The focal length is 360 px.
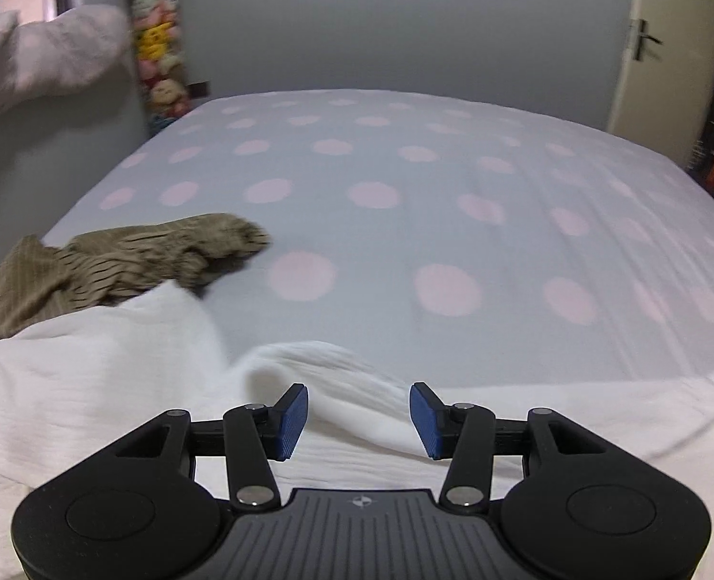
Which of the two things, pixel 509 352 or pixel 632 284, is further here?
pixel 632 284

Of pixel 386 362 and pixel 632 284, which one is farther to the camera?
pixel 632 284

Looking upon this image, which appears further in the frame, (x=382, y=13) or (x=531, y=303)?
(x=382, y=13)

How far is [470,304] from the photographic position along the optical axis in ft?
0.973

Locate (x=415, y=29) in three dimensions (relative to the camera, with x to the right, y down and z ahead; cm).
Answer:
(26.9, -122.1, 128.1)

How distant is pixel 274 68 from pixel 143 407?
1.839m

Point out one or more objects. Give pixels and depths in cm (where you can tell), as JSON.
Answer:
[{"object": "pillow", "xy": [39, 59]}, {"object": "bed sheet", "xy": [382, 203], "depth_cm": 41.3}, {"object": "white garment", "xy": [120, 380], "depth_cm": 20.6}, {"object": "door", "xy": [659, 59]}, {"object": "brown striped garment", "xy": [120, 265], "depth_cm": 28.3}]

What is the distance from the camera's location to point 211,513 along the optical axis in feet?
0.160

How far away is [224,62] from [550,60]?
1704 millimetres

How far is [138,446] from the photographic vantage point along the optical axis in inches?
2.79

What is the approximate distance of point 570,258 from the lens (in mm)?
348

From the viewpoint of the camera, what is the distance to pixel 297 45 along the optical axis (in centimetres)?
142.7

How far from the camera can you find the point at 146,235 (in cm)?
31.0

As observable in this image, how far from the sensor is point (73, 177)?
1165 mm

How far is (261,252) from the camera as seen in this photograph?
0.345m

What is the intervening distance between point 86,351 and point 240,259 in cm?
17.9

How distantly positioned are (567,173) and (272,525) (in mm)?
677

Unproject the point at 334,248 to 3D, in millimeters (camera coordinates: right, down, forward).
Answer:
(-22, -42, 349)
